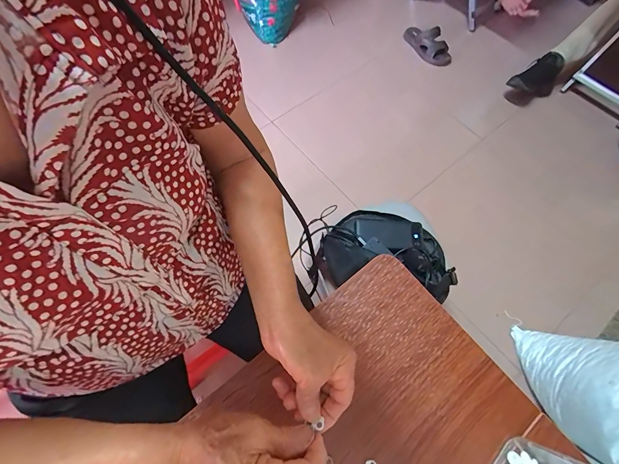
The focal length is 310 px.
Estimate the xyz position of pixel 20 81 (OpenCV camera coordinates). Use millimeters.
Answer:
(-132, -69, 140)

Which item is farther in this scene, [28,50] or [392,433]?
[392,433]

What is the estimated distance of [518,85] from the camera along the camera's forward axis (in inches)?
48.40

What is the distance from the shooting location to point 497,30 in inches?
60.99

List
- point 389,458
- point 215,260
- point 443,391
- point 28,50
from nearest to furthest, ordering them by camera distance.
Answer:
point 28,50 → point 215,260 → point 389,458 → point 443,391

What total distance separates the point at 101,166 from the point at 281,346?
0.19 m

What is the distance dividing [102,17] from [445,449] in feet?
1.71

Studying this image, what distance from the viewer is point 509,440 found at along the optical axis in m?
0.38

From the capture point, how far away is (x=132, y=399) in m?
0.40

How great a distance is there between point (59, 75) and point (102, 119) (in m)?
0.04

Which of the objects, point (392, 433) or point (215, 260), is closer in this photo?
point (215, 260)

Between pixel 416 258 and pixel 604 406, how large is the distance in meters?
0.52

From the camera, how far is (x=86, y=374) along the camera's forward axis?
287mm

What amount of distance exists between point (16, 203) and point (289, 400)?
26.0 centimetres

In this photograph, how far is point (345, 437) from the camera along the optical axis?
0.38 meters

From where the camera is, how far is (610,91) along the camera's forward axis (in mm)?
1250

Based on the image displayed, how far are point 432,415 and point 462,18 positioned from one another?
179.4 cm

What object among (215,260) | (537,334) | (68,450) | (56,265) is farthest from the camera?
(537,334)

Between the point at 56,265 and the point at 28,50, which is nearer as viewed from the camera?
the point at 28,50

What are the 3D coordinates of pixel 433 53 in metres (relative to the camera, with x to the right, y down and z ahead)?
(0.555, -0.796, 1.370)

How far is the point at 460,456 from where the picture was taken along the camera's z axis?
0.38m

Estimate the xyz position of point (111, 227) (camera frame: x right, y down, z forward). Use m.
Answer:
(-0.137, -0.003, 0.213)

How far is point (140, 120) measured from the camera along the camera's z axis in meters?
0.19
